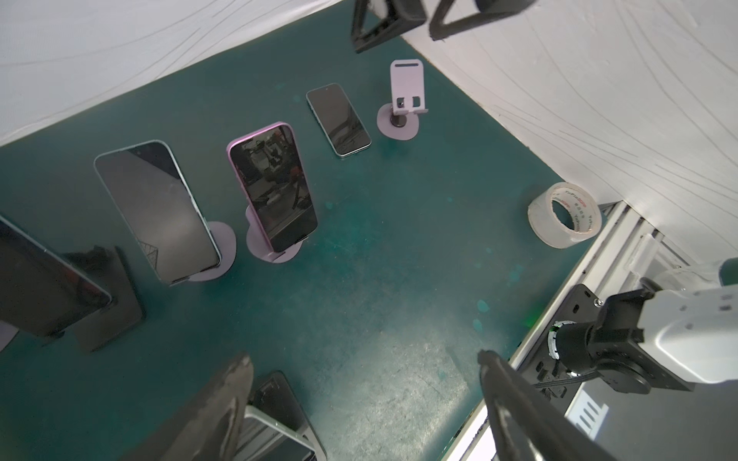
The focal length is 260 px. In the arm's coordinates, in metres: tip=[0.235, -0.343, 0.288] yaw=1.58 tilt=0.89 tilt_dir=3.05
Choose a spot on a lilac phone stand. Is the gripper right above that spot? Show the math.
Lilac phone stand: pixel (224, 236)
Where the gripper would land: (337, 351)
Error right in the image ≈ -0.172 m
Error up in the image ≈ 0.147 m
Image right, in the arm's axes = (cos(yaw), sin(yaw)) = (cos(1.58), sin(1.58)) = (-0.009, 1.000)
Image up, in the arm's axes = (-sin(yaw), cos(yaw)) = (-1.000, -0.009)
Move = error right · image right + error up · image up = -0.172 · (-0.009, 1.000) + 0.147 · (-1.000, -0.009) = (-0.145, -0.173) m
New position = tip + move = (0.235, -0.343) + (-0.145, -0.173) = (0.090, -0.516) m
Distance to move = √((-0.145)² + (-0.173)²) = 0.226 m
Lined up (within 0.02 m)? 0.226 ≥ 0.02, so no
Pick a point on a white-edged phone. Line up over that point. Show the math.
White-edged phone: pixel (267, 440)
Where the gripper would land: (337, 351)
Error right in the image ≈ -0.056 m
Error up in the image ≈ -0.055 m
Image right, in the arm's axes = (cos(yaw), sin(yaw)) = (cos(1.58), sin(1.58)) = (-0.009, 1.000)
Image up, in the arm's axes = (-sin(yaw), cos(yaw)) = (-1.000, -0.009)
Move = error right · image right + error up · image up = -0.056 · (-0.009, 1.000) + (-0.055) · (-1.000, -0.009) = (0.056, -0.056) m
New position = tip + move = (0.235, -0.343) + (0.056, -0.056) = (0.291, -0.399) m
Distance to move = √(0.056² + (-0.056)²) = 0.079 m
Lined up before moving (within 0.02 m)? 0.079 ≥ 0.02, so no
